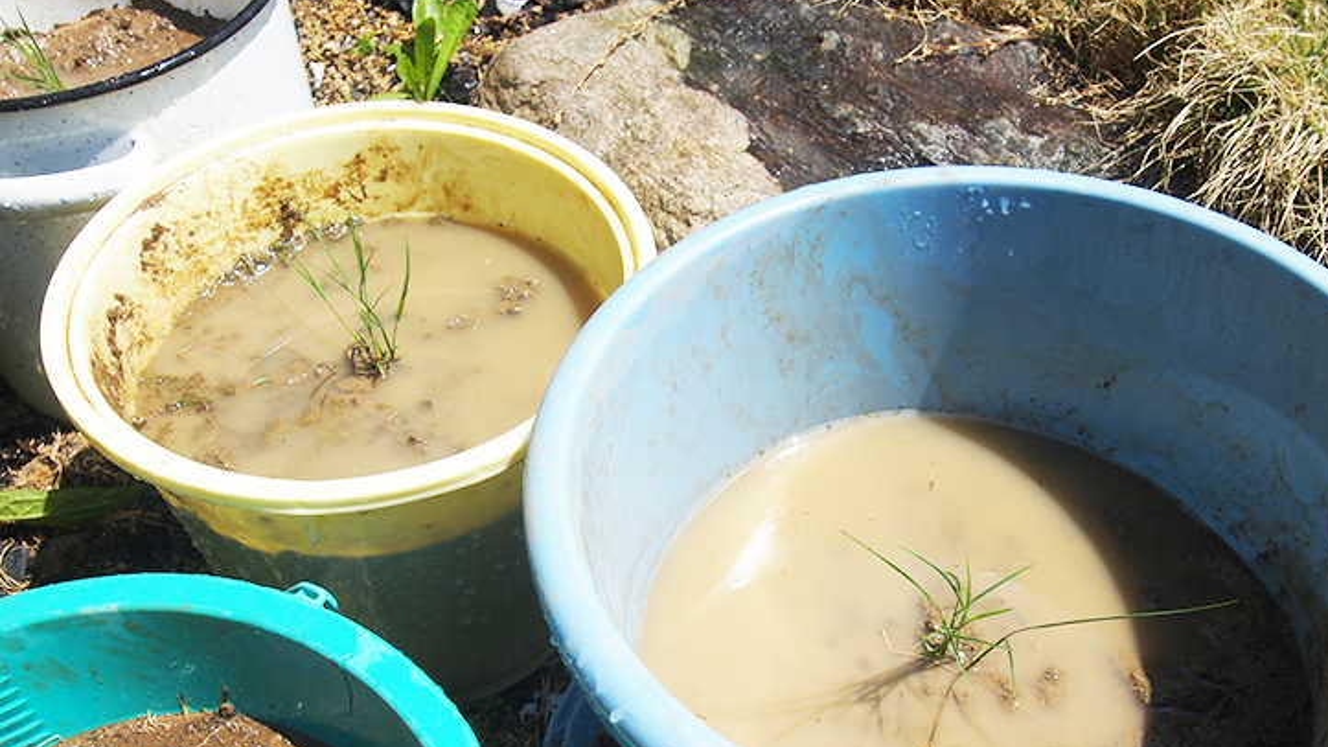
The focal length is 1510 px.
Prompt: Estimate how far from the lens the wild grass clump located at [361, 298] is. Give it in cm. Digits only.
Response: 72.9

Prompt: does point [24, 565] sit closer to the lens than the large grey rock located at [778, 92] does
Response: yes

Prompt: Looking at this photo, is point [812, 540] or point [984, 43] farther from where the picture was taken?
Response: point [984, 43]

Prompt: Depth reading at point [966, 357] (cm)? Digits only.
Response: 67.3

